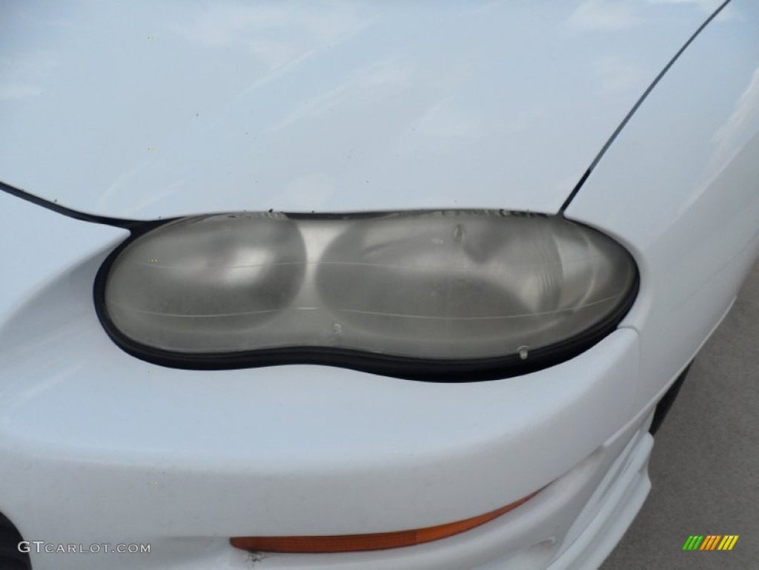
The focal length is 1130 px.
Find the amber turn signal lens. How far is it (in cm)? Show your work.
Location: (367, 539)
Edge pixels: (234, 545), (535, 493)
Size in the image = sqrt((535 - 234)^2 + (545 - 493)^2) = 305 px
Actual size ≈ 24.2 cm
Depth = focal length * actual size / size in the image = 1130 * 24.2 / 305 = 89.7 cm
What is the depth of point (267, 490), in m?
0.851
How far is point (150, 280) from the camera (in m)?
0.917
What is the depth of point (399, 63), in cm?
98.2
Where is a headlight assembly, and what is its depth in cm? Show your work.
Location: (368, 293)
Edge pixels: (95, 293), (634, 289)
Size in the image = sqrt((634 - 95)^2 + (293 - 289)^2) = 539 px
Actual size ≈ 43.7 cm
Depth = focal length * actual size / size in the image = 1130 * 43.7 / 539 = 91.6 cm
